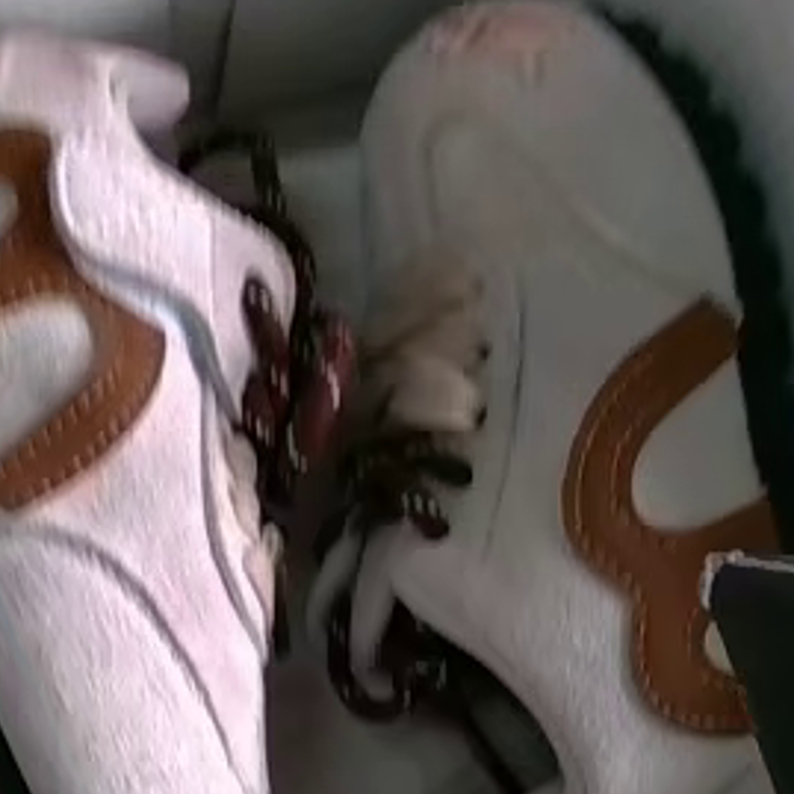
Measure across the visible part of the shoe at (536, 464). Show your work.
True size ≈ 5.8 cm
Opposite edges: (348, 475), (751, 453)
Size in the image = √((751 - 348)² + (475 - 453)²) = 404 px
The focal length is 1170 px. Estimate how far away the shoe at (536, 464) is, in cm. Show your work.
Distance = focal length · true size / size in the image = 1170 · 5.8 / 404 = 16.8 cm
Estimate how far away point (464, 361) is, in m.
0.171
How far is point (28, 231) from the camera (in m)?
0.161
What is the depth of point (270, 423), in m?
0.175
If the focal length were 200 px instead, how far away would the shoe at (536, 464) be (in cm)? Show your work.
Distance = focal length · true size / size in the image = 200 · 5.8 / 404 = 2.9 cm
